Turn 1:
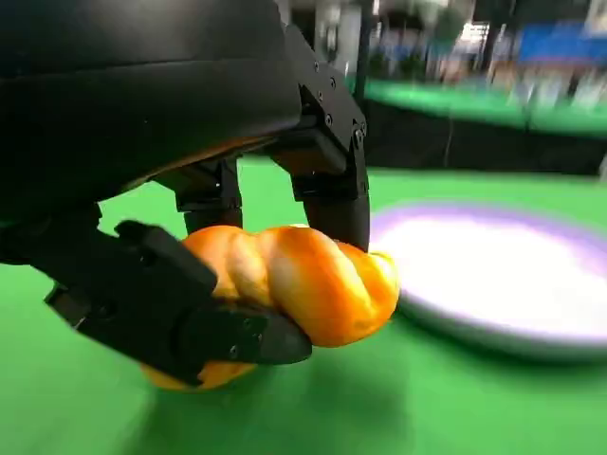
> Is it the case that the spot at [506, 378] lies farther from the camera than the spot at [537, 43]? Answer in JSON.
{"answer": false}
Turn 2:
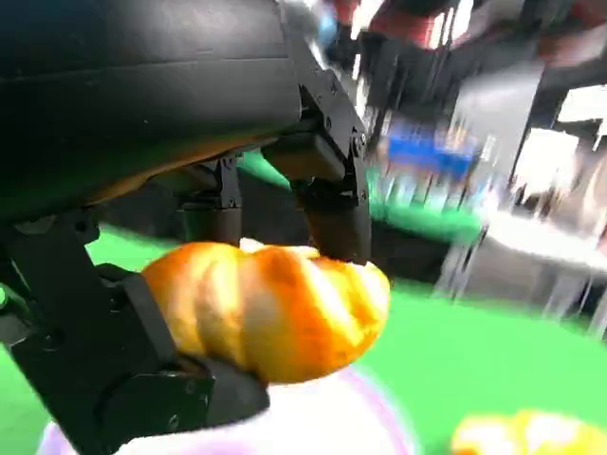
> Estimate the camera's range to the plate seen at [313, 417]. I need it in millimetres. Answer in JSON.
{"answer_mm": 252}
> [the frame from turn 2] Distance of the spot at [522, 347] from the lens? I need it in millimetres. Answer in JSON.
{"answer_mm": 472}
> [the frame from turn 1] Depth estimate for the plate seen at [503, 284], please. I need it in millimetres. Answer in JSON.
{"answer_mm": 244}
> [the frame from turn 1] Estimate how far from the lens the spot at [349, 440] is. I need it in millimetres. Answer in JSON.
{"answer_mm": 141}
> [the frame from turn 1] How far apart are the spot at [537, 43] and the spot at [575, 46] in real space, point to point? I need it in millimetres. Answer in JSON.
{"answer_mm": 94}
